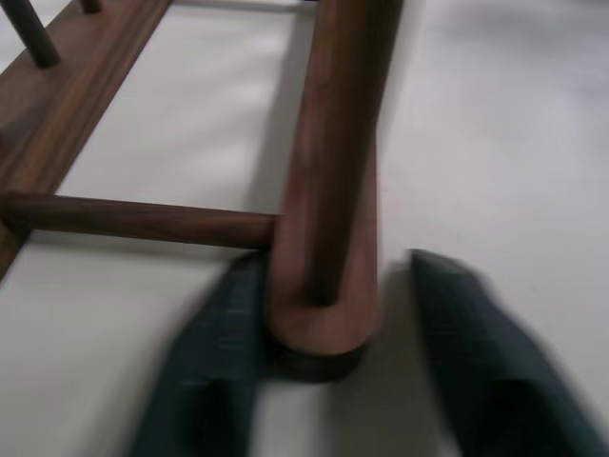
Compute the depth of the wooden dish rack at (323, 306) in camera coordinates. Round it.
It's roughly 8 centimetres from the lens.
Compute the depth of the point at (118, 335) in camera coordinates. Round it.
It's roughly 9 centimetres from the lens.
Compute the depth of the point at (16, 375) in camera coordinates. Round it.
It's roughly 9 centimetres from the lens.
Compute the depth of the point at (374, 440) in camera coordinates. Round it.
It's roughly 8 centimetres from the lens.
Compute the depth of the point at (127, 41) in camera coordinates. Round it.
It's roughly 16 centimetres from the lens.
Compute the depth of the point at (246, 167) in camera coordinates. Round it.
It's roughly 12 centimetres from the lens.
